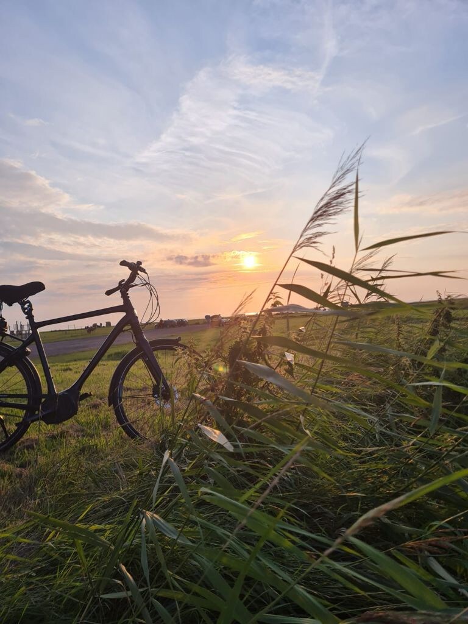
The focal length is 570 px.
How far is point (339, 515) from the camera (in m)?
2.001
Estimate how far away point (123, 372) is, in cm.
386.8
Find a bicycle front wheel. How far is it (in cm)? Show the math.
Location: (148, 394)
Edges: (126, 433), (184, 345)
Span in the image = sqrt((184 - 126)**2 + (433 - 345)**2) = 105 px
Real span ~ 68.2 cm
Depth = focal length * real span / span in the image = 570 * 68.2 / 105 = 370.2 cm
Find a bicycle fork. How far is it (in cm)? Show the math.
Location: (152, 364)
Edges: (134, 322), (167, 400)
Span in the image = sqrt((167 - 134)**2 + (400 - 322)**2) = 85 px
Real span ~ 56.9 cm
Depth = focal length * real span / span in the image = 570 * 56.9 / 85 = 381.6 cm
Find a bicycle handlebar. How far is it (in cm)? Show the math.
Location: (130, 278)
Edges: (108, 295), (140, 261)
Span in the image = sqrt((140 - 108)**2 + (295 - 261)**2) = 47 px
Real span ~ 32.3 cm
Depth = focal length * real span / span in the image = 570 * 32.3 / 47 = 391.7 cm
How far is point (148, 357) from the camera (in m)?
3.923
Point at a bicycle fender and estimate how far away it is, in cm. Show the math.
Location: (131, 357)
Edges: (107, 396), (179, 337)
Span in the image = sqrt((179 - 107)**2 + (396 - 337)**2) = 93 px
Real span ~ 63.6 cm
Depth = focal length * real span / span in the image = 570 * 63.6 / 93 = 389.8 cm
